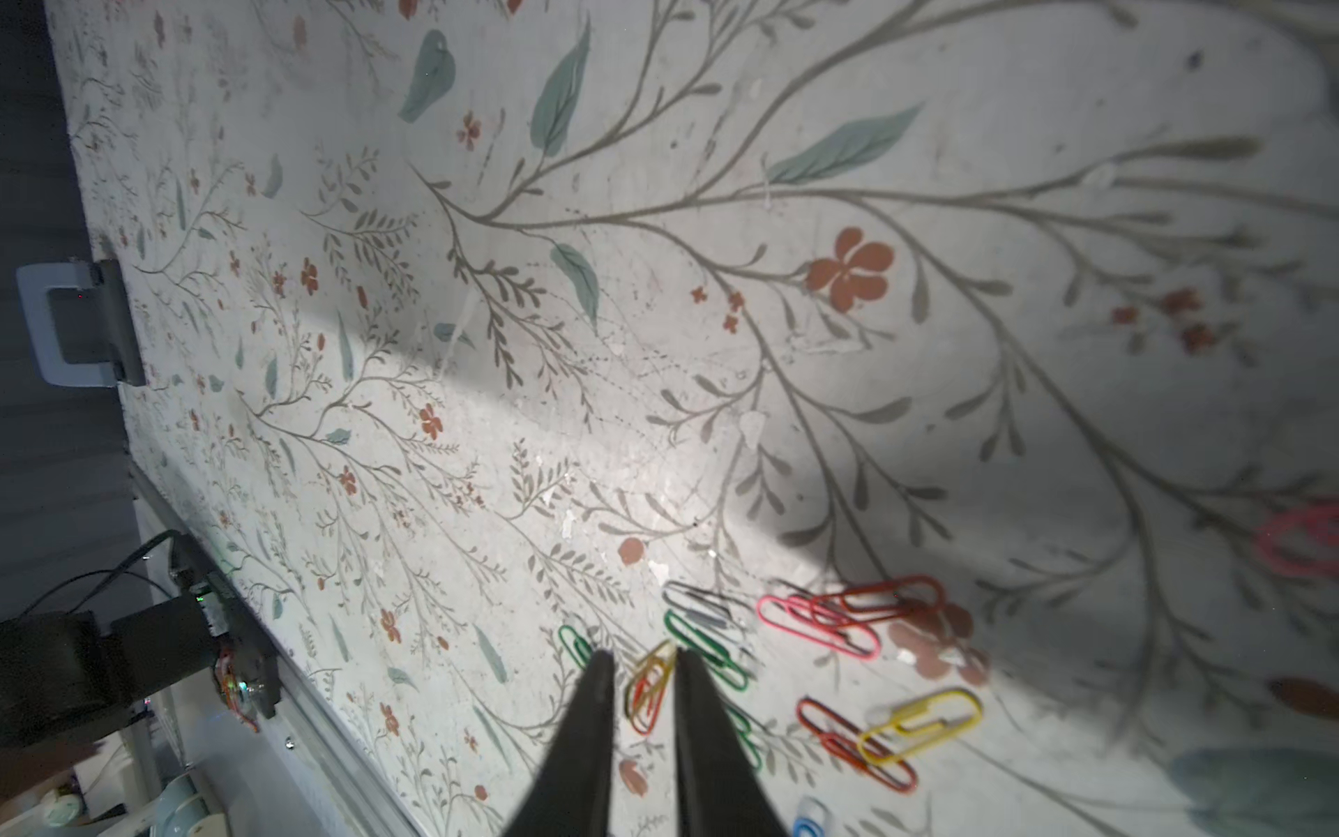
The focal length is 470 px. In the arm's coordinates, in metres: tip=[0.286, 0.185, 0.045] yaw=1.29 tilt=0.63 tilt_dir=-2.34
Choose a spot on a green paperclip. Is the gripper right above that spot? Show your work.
Green paperclip: pixel (736, 678)
Spot straight below the gripper: (727, 590)
Error right in the image ≈ 0.004 m
Error up in the image ≈ -0.024 m
Image right, in the arm's axes = (cos(yaw), sin(yaw)) = (cos(1.29), sin(1.29)) = (0.277, 0.961)
Image up, in the arm's axes = (-sin(yaw), cos(yaw)) = (-0.961, 0.277)
Move = error right × image right + error up × image up = 0.004 × (0.277, 0.961) + (-0.024) × (-0.961, 0.277) = (0.024, -0.003) m
Goal = tip + move = (0.286, 0.185) + (0.024, -0.003) = (0.310, 0.182) m
Distance to move = √(0.024² + (-0.003)²) = 0.024 m
Lined up (within 0.02 m)? 0.024 ≥ 0.02, so no
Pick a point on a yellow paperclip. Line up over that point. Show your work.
Yellow paperclip: pixel (936, 730)
Spot straight below the gripper: (727, 590)
Error right in the image ≈ 0.050 m
Error up in the image ≈ -0.016 m
Image right, in the arm's axes = (cos(yaw), sin(yaw)) = (cos(1.29), sin(1.29)) = (0.277, 0.961)
Image up, in the arm's axes = (-sin(yaw), cos(yaw)) = (-0.961, 0.277)
Move = error right × image right + error up × image up = 0.050 × (0.277, 0.961) + (-0.016) × (-0.961, 0.277) = (0.029, 0.044) m
Goal = tip + move = (0.286, 0.185) + (0.029, 0.044) = (0.315, 0.229) m
Distance to move = √(0.029² + 0.044²) = 0.053 m
Lined up to begin with (within 0.02 m)? 0.053 ≥ 0.02, so no
